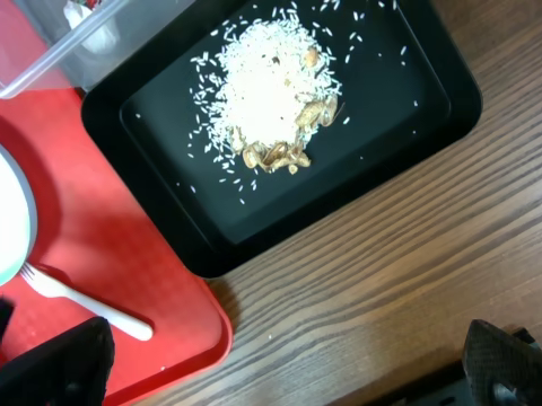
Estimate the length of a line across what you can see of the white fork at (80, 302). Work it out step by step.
True size ≈ 15.5 cm
Opposite edges: (21, 272), (150, 338)
Size in pixels = sqrt((150 - 21)^2 + (338 - 272)^2) = 145 px
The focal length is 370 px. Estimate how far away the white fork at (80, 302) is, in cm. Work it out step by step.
Depth = focal length * true size / size in pixels = 370 * 15.5 / 145 = 39.6 cm
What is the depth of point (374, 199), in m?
0.322
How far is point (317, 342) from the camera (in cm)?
36.9
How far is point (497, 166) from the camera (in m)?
0.301
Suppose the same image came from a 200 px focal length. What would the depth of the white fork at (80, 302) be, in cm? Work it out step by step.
Depth = focal length * true size / size in pixels = 200 * 15.5 / 145 = 21.4 cm
